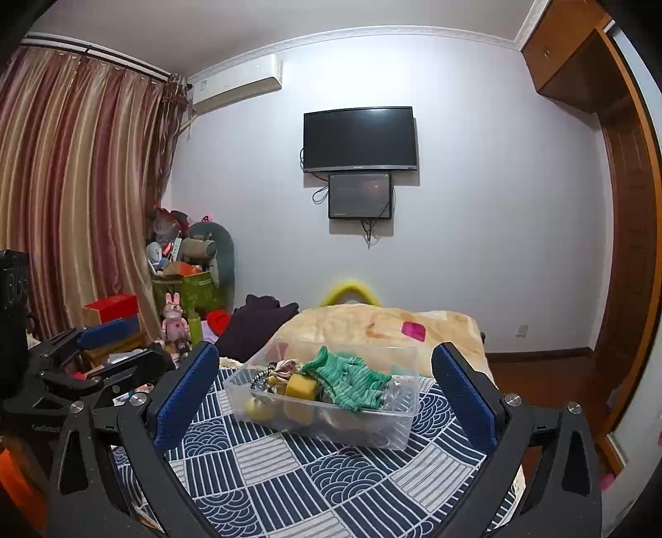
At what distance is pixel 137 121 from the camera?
1389 millimetres

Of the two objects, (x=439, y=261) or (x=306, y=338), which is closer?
(x=306, y=338)

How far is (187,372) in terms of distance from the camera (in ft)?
0.26

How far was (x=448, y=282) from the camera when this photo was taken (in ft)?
4.99

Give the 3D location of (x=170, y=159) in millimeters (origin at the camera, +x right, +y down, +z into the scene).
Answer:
(-1386, -1040, 1839)

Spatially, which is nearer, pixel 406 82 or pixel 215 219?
pixel 406 82

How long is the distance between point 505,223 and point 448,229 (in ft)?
1.39

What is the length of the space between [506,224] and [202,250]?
83.59 inches

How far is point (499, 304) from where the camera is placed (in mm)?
1439

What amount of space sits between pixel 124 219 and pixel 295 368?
1885 mm

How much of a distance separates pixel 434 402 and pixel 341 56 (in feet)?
6.97

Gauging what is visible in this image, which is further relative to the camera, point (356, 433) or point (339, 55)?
point (339, 55)

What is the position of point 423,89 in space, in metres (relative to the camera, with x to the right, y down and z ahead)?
(0.683, -1.264, 1.306)

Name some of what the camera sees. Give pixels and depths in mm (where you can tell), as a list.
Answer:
- yellow sponge (301,387): 285 mm
- beige folded blanket (372,323): 857 mm
- clear plastic bin (385,431)
- green knit cloth (350,379): 283 mm
- dark purple garment (257,319): 926 mm

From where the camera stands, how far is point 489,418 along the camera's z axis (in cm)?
5.9

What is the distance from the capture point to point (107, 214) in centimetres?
130.7

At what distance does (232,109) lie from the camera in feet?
5.58

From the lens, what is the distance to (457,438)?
0.24 m
